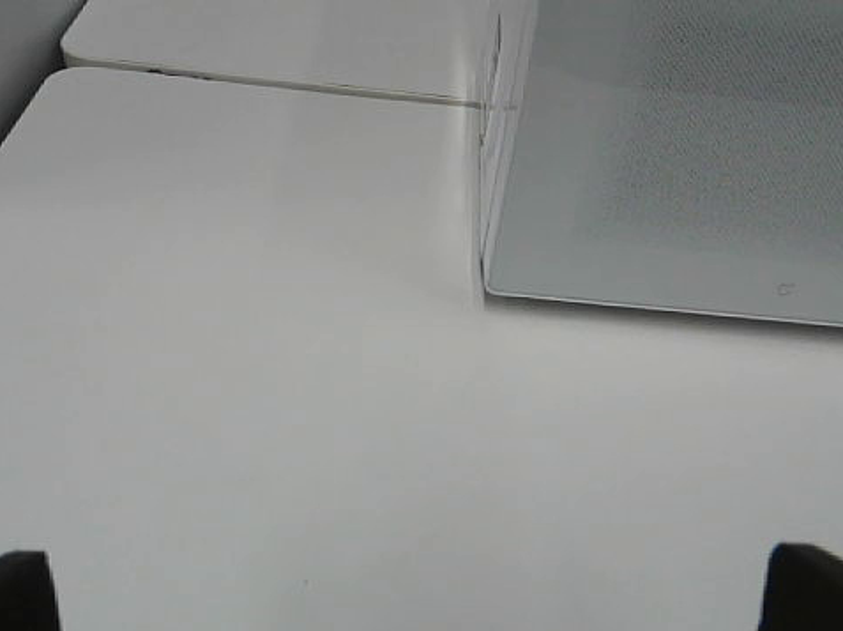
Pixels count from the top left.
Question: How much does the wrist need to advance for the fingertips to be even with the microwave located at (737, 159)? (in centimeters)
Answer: About 33.2cm, forward only.

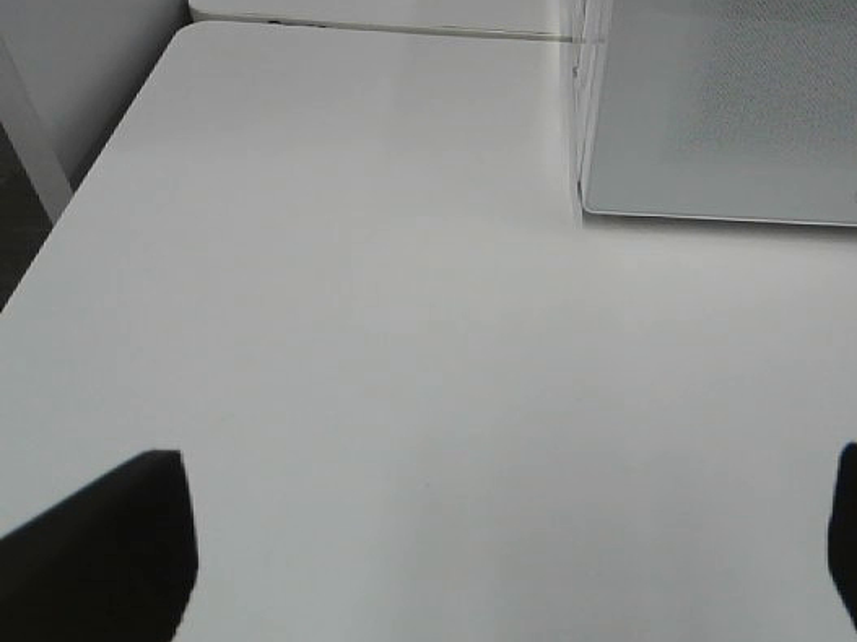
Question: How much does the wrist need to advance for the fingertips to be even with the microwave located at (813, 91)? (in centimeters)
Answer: About 34.9cm, forward only.

